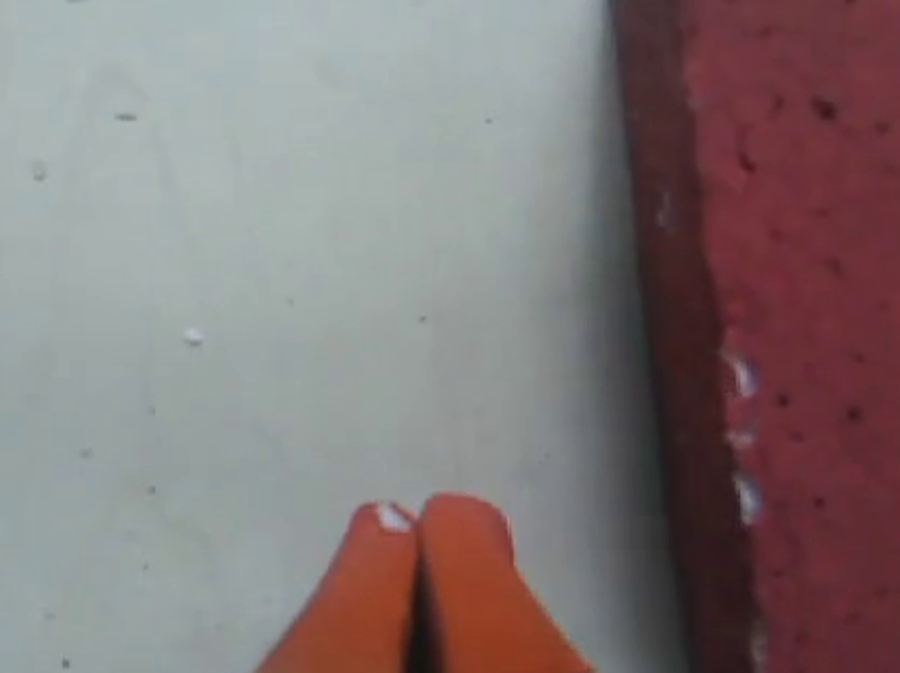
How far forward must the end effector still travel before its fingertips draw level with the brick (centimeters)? approx. 1.2cm
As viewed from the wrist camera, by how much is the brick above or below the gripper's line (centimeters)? up 6.0cm
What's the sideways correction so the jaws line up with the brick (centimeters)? right 4.6cm
